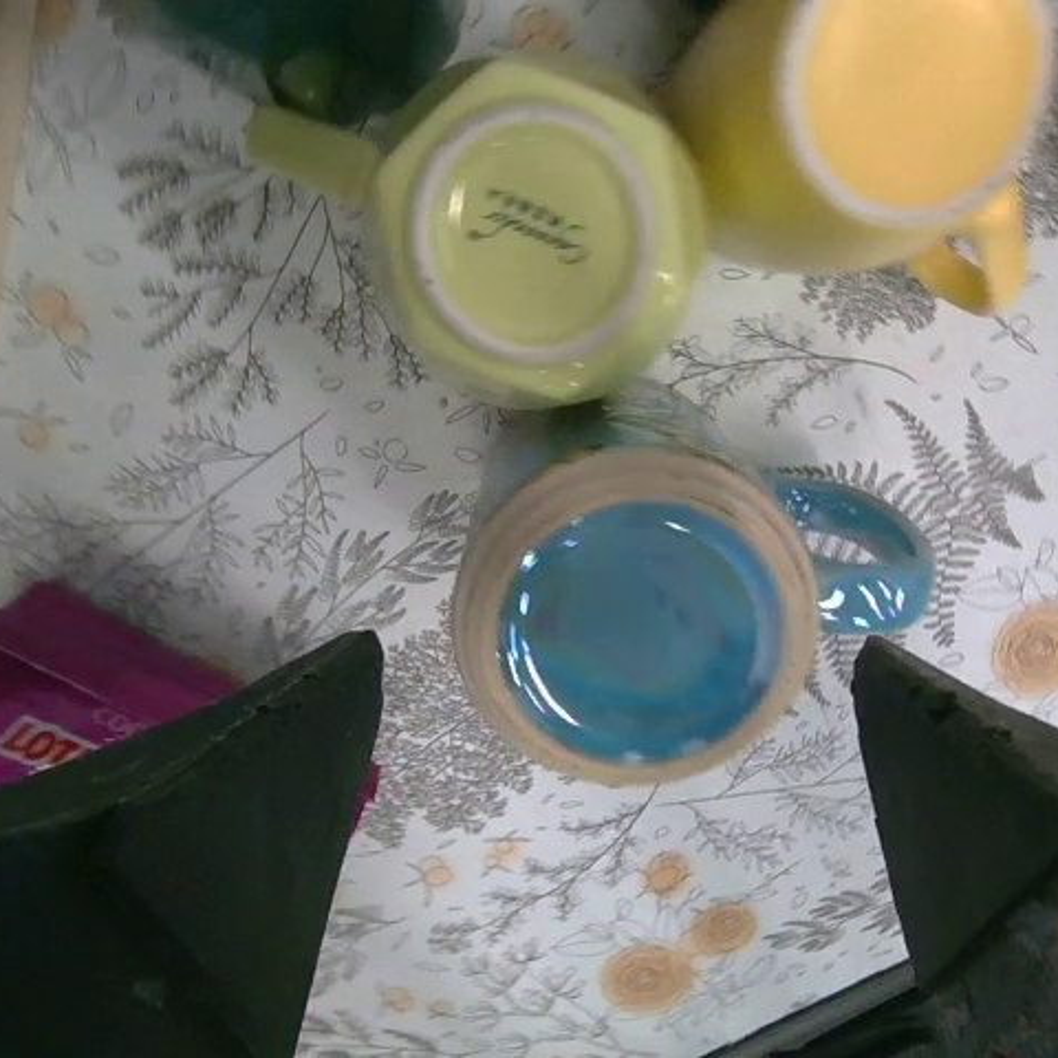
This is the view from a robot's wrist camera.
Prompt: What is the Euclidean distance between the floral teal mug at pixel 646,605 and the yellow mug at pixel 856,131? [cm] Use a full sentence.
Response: The real-world distance between the floral teal mug at pixel 646,605 and the yellow mug at pixel 856,131 is approximately 10.5 centimetres.

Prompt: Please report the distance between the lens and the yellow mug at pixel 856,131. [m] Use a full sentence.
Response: Along the camera's viewing axis, the yellow mug at pixel 856,131 is 0.170 metres out.

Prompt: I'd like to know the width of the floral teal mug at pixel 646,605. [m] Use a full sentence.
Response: The real-world width of the floral teal mug at pixel 646,605 is close to 0.083 metres.

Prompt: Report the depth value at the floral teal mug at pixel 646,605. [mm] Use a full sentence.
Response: Along the camera's viewing axis, the floral teal mug at pixel 646,605 is 185 millimetres out.

